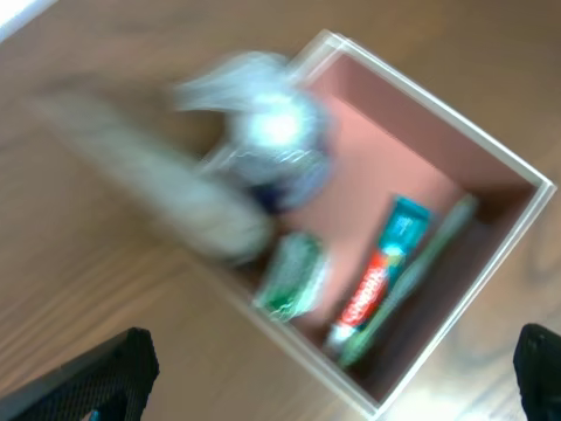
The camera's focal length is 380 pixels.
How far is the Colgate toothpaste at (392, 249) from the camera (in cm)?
32.1
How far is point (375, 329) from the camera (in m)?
0.309
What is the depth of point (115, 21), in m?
0.406
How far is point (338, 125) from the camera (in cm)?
36.8
